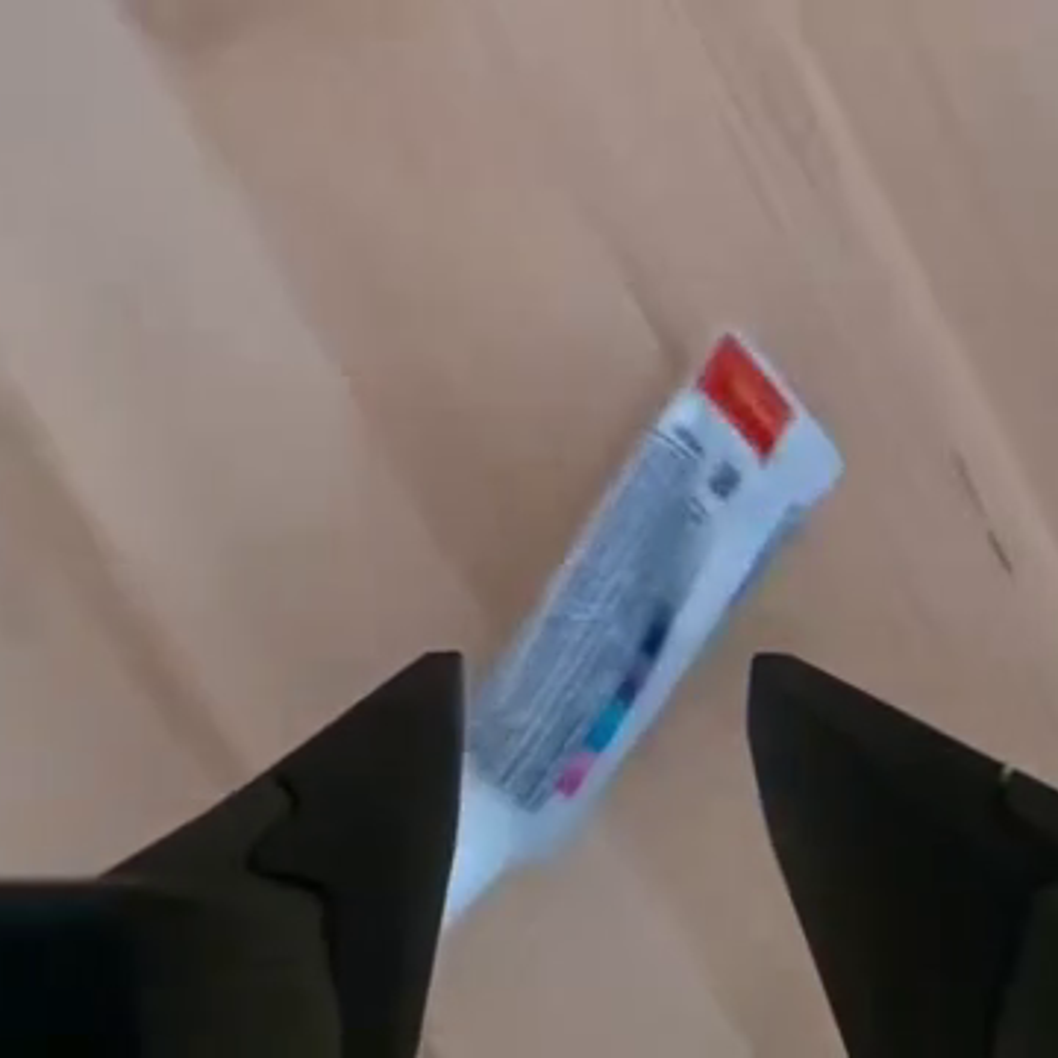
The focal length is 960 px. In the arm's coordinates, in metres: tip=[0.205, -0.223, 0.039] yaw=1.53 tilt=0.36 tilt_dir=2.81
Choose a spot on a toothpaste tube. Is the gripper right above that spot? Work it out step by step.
Toothpaste tube: pixel (650, 601)
Going straight down, the gripper lands at: (570, 665)
Error right in the picture ≈ 0.013 m
Error up in the picture ≈ 0.009 m
Picture right, in the arm's axes = (cos(yaw), sin(yaw)) = (cos(1.53), sin(1.53)) = (0.041, 0.999)
Picture up, in the arm's axes = (-sin(yaw), cos(yaw)) = (-0.999, 0.041)
Move = error right × picture right + error up × picture up = 0.013 × (0.041, 0.999) + 0.009 × (-0.999, 0.041) = (-0.008, 0.013) m
New position = tip + move = (0.205, -0.223) + (-0.008, 0.013) = (0.197, -0.210) m
Distance to move = √((-0.008)² + 0.013²) = 0.015 m
Lined up (within 0.02 m)? 0.015 < 0.02, so yes
